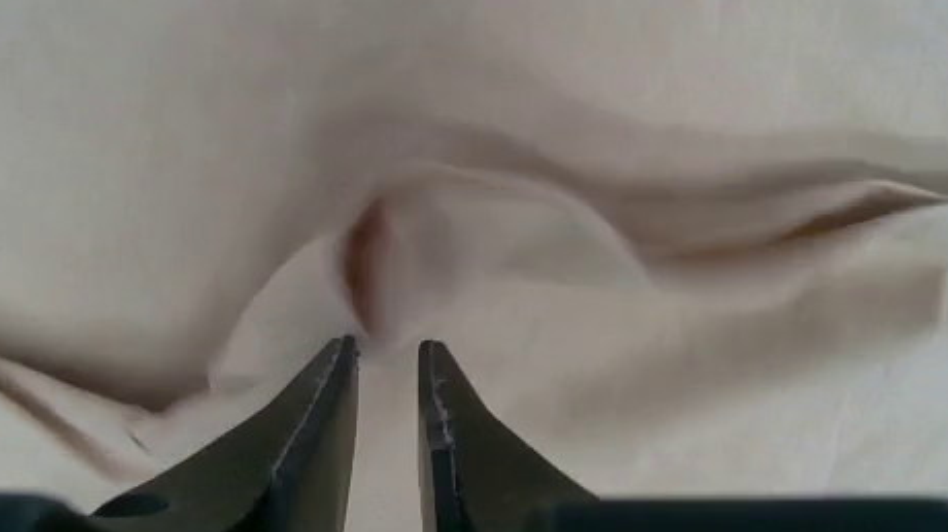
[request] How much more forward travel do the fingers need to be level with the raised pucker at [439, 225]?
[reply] Approx. 1.9 in.
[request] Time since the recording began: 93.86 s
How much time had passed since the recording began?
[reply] 93.86 seconds had passed since the recording began.
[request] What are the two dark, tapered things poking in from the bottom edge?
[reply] Gripper fingers
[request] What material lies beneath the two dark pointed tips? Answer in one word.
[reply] Fabric
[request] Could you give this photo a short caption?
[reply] Robot gripper over wrinkled pale cloth
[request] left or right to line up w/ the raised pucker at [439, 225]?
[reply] Right.
